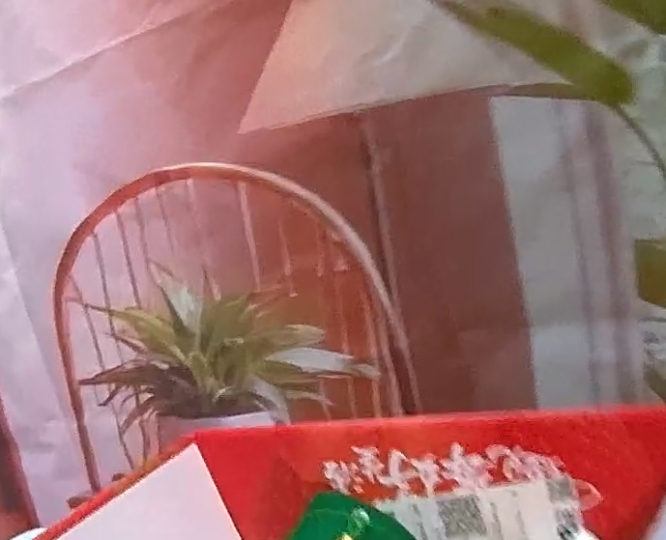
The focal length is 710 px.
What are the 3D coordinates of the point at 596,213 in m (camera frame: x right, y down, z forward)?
(0.202, -0.050, 0.536)

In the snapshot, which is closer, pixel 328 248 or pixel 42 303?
pixel 328 248

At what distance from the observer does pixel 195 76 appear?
2.144 ft

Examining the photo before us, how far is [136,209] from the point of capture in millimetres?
706

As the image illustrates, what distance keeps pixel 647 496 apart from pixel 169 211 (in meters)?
0.514

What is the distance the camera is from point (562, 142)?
1.762ft

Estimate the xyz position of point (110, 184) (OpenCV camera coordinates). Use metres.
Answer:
(-0.224, -0.095, 0.712)

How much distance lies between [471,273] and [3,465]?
2.168 ft

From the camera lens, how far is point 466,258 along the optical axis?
586mm

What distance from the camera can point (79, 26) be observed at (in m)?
0.697

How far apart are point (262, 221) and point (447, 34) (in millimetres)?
232

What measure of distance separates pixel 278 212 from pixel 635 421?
399 millimetres

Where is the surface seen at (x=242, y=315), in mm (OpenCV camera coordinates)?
(-85, 42, 679)

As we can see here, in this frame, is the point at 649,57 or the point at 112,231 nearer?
the point at 649,57

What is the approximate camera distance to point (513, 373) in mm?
587

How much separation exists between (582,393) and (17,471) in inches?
27.50

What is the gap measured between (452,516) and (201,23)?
49.5cm

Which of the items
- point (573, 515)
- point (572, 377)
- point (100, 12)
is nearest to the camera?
point (573, 515)

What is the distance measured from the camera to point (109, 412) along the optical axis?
0.772 metres

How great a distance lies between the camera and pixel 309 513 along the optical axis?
371 mm

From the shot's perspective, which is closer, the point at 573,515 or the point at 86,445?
the point at 573,515

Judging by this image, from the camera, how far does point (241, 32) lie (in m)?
0.627

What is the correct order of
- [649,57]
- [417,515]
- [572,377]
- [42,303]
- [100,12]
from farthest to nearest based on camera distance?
1. [42,303]
2. [100,12]
3. [572,377]
4. [649,57]
5. [417,515]
